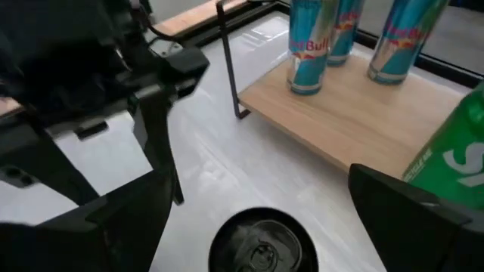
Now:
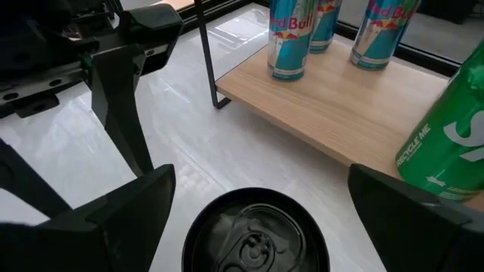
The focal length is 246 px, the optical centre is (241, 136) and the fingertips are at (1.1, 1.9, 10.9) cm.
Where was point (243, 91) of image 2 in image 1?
[263, 105]
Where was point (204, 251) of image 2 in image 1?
[225, 253]
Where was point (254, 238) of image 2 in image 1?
[262, 247]
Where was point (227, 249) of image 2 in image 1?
[242, 254]
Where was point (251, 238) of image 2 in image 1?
[260, 247]
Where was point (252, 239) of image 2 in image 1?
[260, 248]
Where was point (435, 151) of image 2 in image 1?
[437, 173]
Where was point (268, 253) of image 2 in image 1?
[272, 260]
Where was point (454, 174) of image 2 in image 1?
[453, 196]
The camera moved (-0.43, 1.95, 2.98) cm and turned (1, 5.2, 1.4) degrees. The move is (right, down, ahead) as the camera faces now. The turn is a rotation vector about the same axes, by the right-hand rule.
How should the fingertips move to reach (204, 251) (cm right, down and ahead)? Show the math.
In image 1: (225, 253)
Lens distortion: small, but the point shifts too little to triangulate reliably
Depth: about 9.6 cm
Right of the camera = (x - centre x) * depth / focal length = (204 - 241) * 9.6 / 246 = -1.4 cm
Down from the camera = (y - centre y) * depth / focal length = (251 - 136) * 9.6 / 246 = 4.5 cm
Offset = (right, down, depth) - fingertips = (-1.4, 4.5, 9.6) - (1.1, 1.9, 10.9) = (-2.5, 2.6, -1.3) cm
Is that point where the fingertips would close? no
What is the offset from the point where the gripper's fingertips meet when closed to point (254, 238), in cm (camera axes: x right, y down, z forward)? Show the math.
In image 1: (262, 247)
Lens distortion: small
With the camera's turn undone = (262, 247) rotated by (-1, -5.2, -1.4) degrees = (242, 251)
Parallax in y = 251 - 238 = 13 px
Pixels from centre = 251 - 136 = 115 px
Depth = (focal length * move down - pixels from centre * move ahead) / parallax = (246 * 1.95 - 115 * 2.98) / 13 = (479.7 - 342.7) / 13 = 137 / 13 = 10.5 cm
Right of the camera = (x - centre x) * depth / focal length = (254 - 241) * 10.5 / 246 = 0.6 cm
Down from the camera = (y - centre y) * depth / focal length = (238 - 136) * 10.5 / 246 = 4.4 cm
Offset = (right, down, depth) - fingertips = (0.6, 4.4, 10.5) - (1.1, 1.9, 10.9) = (-0.5, 2.5, -0.4) cm
Is that point where the fingertips would close? no
